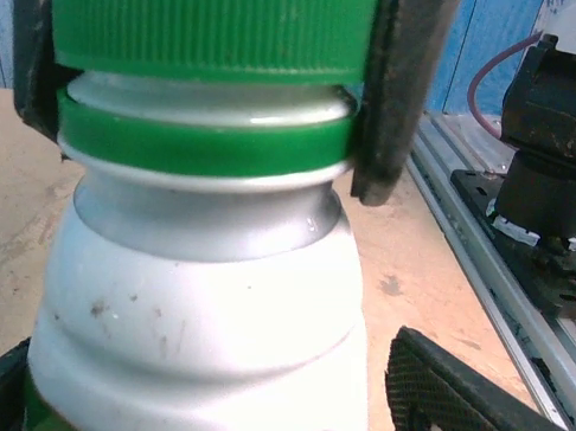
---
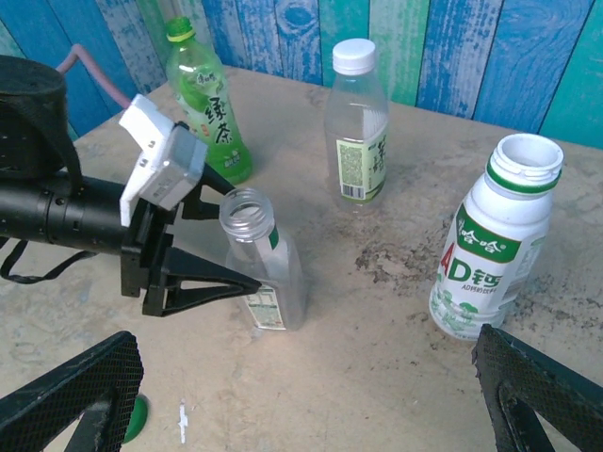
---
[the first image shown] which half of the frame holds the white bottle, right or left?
left
